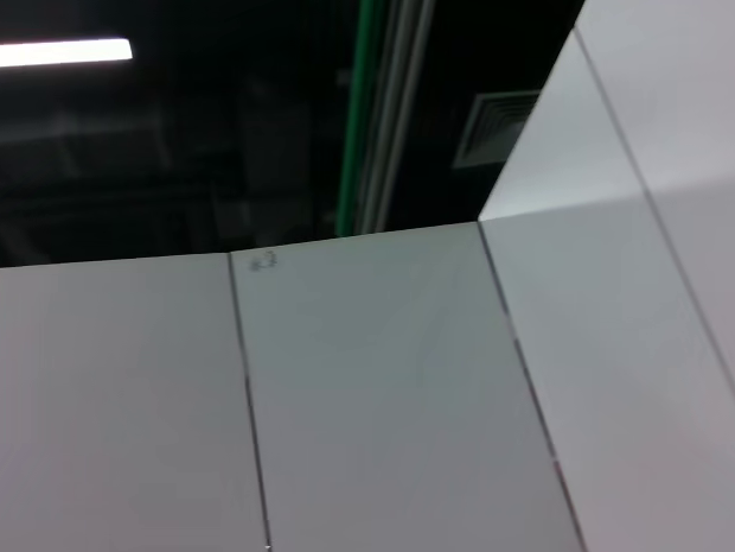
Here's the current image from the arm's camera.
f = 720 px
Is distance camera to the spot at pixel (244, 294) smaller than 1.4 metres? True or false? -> true
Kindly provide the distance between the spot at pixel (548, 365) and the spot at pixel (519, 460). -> 0.127 metres
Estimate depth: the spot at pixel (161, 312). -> 0.954 metres
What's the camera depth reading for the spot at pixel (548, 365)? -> 0.935 metres
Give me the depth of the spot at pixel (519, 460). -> 0.919 metres
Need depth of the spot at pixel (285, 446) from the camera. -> 0.895 metres
